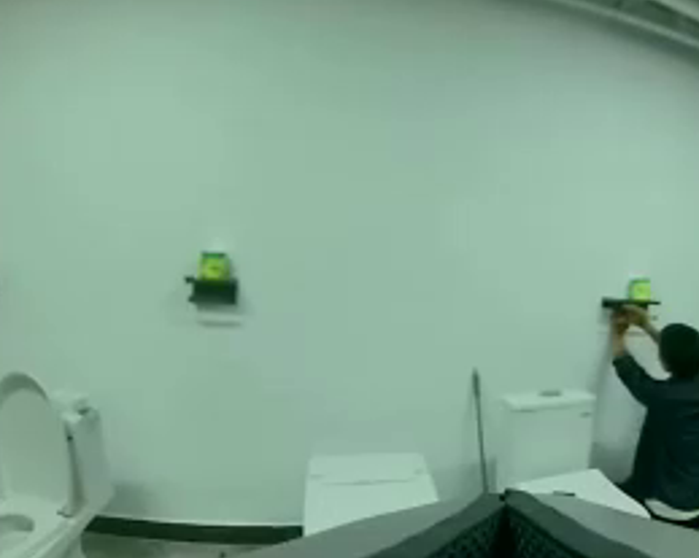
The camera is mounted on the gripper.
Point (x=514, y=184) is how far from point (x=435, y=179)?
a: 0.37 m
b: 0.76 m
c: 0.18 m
a: 0.37 m
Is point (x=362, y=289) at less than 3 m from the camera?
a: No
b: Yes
b: Yes
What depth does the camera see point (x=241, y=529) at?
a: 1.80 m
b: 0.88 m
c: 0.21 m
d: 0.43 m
a: 1.80 m
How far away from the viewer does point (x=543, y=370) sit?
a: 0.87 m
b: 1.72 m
b: 1.72 m
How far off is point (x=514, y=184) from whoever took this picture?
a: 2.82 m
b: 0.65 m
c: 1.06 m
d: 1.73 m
d: 1.73 m
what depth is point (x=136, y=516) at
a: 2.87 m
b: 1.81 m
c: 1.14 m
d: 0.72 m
b: 1.81 m
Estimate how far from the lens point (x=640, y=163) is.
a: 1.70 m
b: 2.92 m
a: 1.70 m
